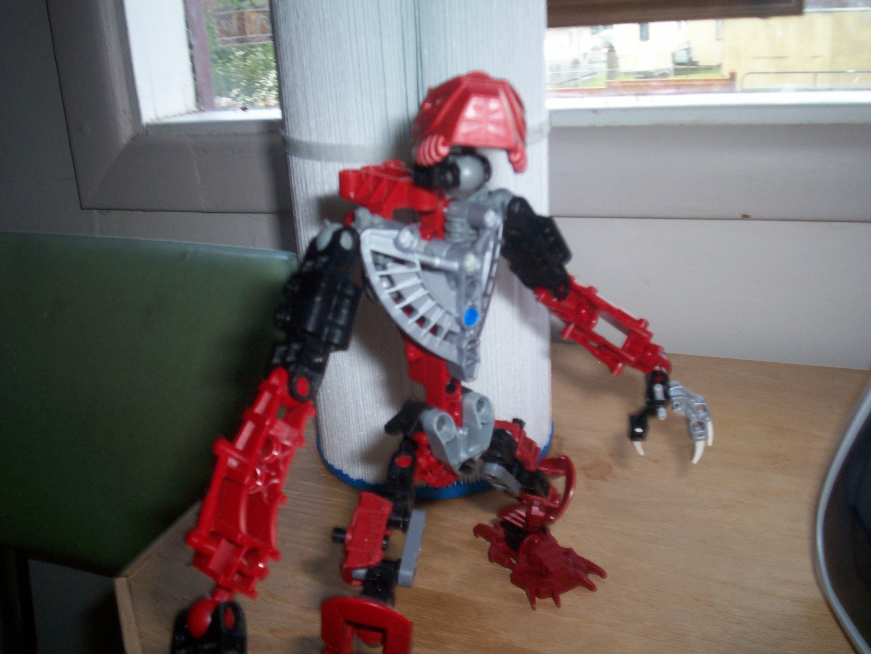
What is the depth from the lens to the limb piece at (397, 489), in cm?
34.5
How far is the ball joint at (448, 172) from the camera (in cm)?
34.2
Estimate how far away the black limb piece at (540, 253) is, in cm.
38.0
